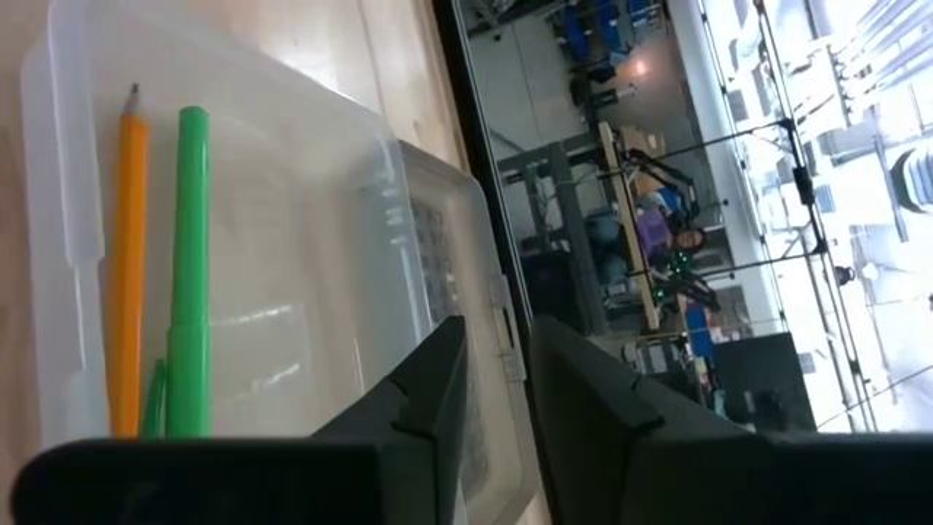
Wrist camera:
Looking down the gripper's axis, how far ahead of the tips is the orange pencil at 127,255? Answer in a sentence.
Looking down the gripper's axis, the fingertips are behind the orange pencil at 127,255 by 31 mm.

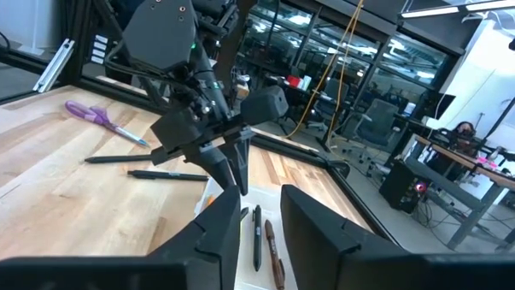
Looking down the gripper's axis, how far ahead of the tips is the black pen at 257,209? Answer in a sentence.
Looking down the gripper's axis, the fingertips are behind the black pen at 257,209 by 301 mm.

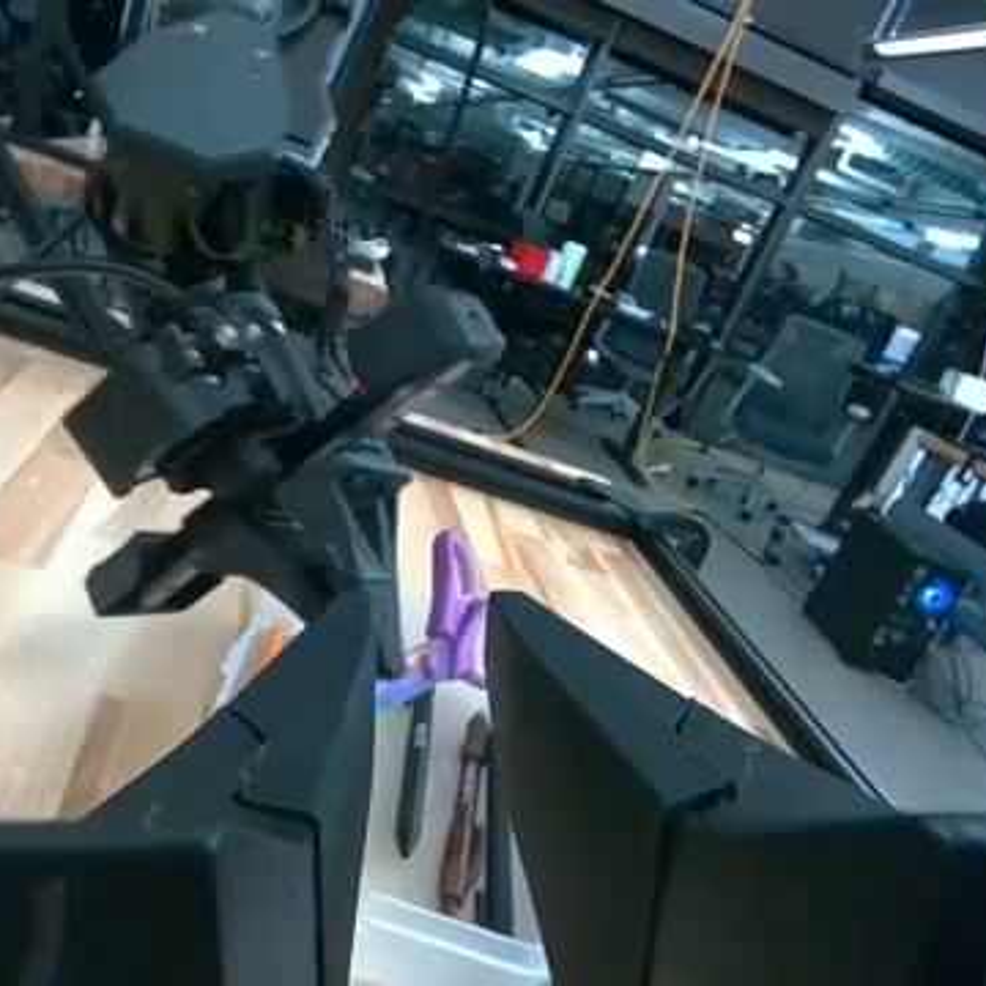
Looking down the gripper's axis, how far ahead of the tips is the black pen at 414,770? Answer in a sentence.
Looking down the gripper's axis, the fingertips are behind the black pen at 414,770 by 225 mm.

